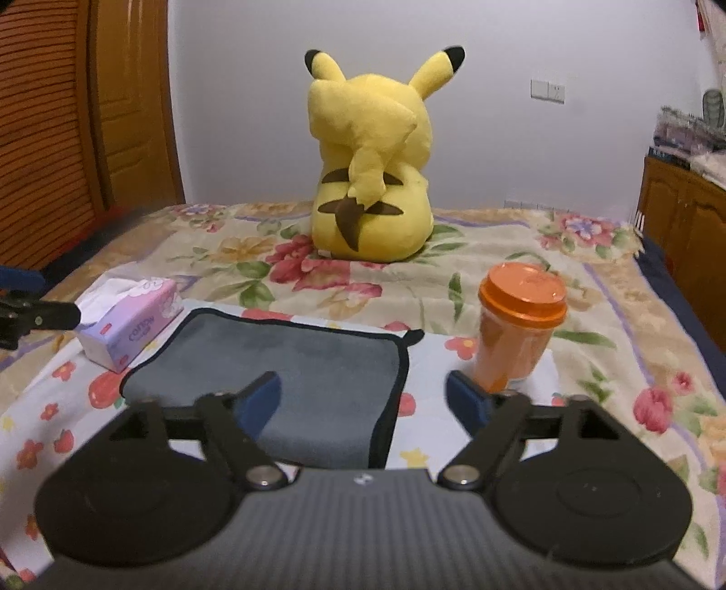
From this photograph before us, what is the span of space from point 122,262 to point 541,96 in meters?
1.675

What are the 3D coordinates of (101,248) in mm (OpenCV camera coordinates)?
(-673, -127, 657)

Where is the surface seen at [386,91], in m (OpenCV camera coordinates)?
(0.037, -0.361, 0.510)

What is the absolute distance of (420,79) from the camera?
565 millimetres

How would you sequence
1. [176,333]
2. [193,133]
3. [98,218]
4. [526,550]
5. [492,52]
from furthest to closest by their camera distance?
[193,133] > [492,52] > [98,218] > [176,333] > [526,550]

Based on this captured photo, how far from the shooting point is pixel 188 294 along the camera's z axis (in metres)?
0.561

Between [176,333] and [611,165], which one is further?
[611,165]

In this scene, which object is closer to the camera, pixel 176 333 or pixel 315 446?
pixel 315 446

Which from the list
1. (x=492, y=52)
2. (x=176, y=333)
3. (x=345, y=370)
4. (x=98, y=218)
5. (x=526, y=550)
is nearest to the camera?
(x=526, y=550)

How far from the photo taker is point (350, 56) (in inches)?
49.09

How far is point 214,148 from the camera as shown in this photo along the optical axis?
159.7 centimetres

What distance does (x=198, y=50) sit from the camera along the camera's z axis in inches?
50.47

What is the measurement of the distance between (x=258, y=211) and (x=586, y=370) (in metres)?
0.866

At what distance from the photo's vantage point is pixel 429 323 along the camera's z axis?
0.467 metres

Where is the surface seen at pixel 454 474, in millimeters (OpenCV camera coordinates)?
(17, 33, 55)

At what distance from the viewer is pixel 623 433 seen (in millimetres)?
63

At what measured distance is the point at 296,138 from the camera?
59.37 inches

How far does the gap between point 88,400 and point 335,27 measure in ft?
5.361

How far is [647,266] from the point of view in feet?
1.911

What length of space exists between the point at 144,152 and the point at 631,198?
256.0 centimetres

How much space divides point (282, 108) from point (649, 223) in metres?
1.903

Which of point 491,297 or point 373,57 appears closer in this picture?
point 491,297

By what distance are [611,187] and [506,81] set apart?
74.5cm
